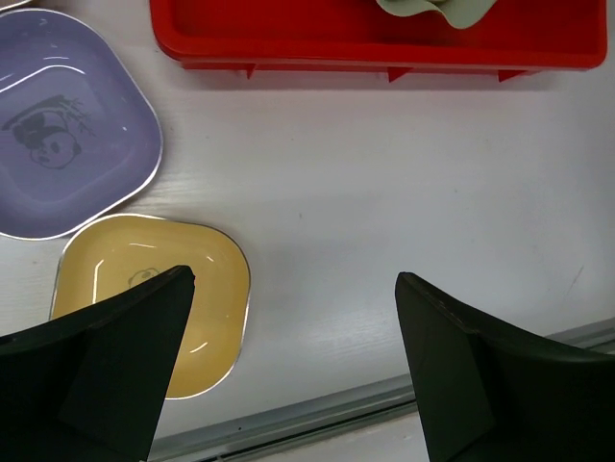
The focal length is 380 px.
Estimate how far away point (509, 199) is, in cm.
44.8
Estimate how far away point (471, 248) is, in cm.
43.3
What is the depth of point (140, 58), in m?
0.31
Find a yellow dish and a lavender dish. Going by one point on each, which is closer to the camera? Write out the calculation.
Yellow dish: at (216, 298), depth ≈ 33.8 cm
Lavender dish: at (72, 125), depth ≈ 29.5 cm
Compare the depths: 29.5 < 33.8
Closer to the camera: lavender dish
